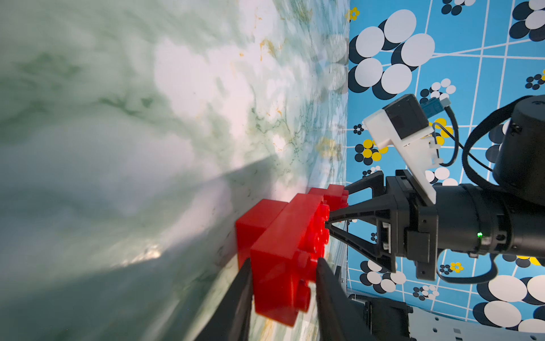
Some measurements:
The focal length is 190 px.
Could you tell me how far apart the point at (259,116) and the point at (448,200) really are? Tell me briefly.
I get 19.1 centimeters.
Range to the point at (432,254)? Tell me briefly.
It's roughly 15.7 centimeters from the lens.
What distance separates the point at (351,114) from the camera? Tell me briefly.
The depth is 62.2 centimeters.
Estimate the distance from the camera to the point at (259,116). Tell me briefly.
About 12.3 centimeters from the camera.
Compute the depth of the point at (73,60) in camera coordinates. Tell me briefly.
Roughly 4.6 centimeters from the viewpoint.
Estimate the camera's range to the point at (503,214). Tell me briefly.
About 16.3 centimeters from the camera.
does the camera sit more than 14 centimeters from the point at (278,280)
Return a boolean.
false
